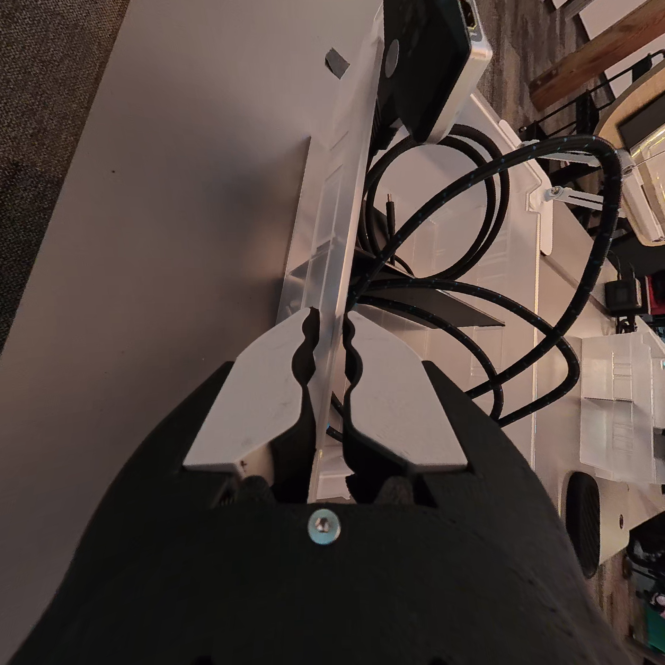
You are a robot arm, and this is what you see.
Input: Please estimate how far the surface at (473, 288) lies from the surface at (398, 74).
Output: 11.9 centimetres
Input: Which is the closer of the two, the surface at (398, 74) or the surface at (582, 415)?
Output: the surface at (398, 74)
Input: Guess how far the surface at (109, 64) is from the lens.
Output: 16.6 centimetres
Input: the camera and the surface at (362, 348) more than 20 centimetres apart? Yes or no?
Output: no
